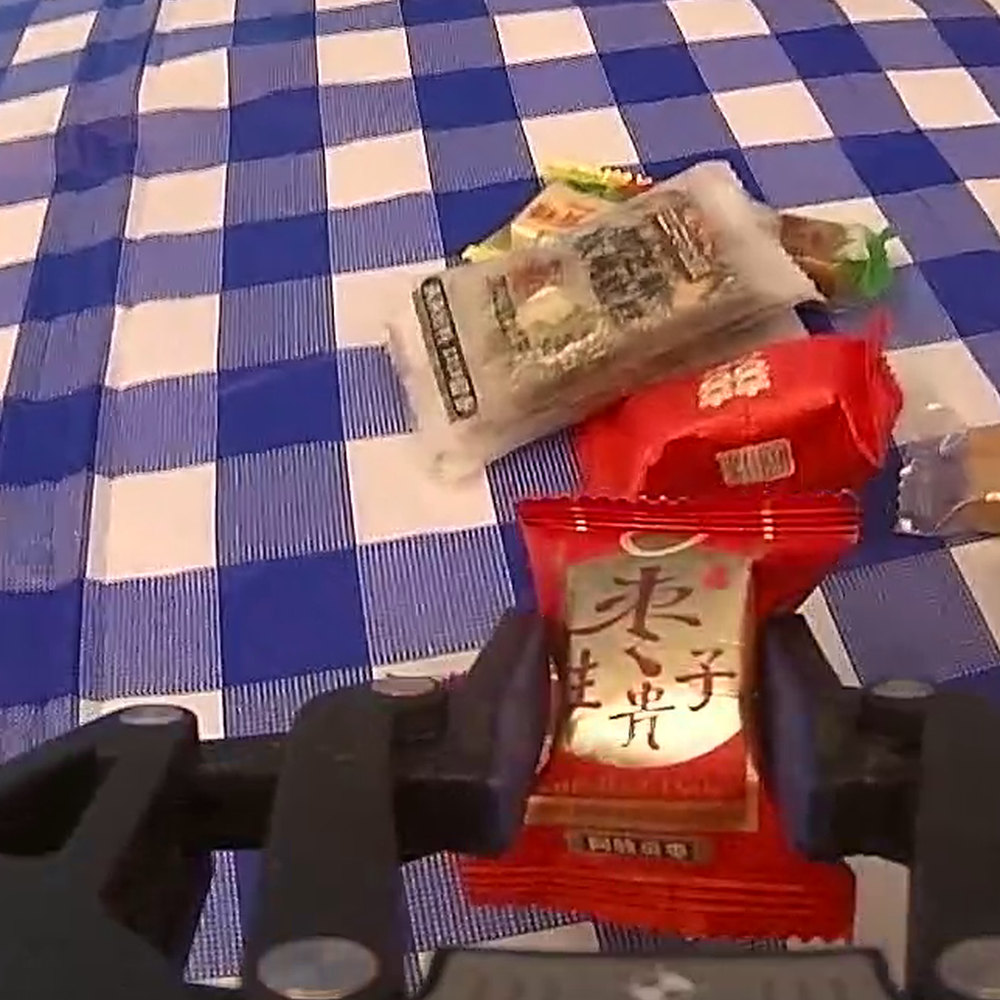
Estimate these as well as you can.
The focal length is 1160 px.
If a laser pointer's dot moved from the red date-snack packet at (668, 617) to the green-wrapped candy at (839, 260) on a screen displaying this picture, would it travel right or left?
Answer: right
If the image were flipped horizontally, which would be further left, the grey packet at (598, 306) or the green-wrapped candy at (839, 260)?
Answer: the green-wrapped candy
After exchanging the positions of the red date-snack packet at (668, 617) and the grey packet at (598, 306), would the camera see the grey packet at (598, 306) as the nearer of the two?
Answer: yes
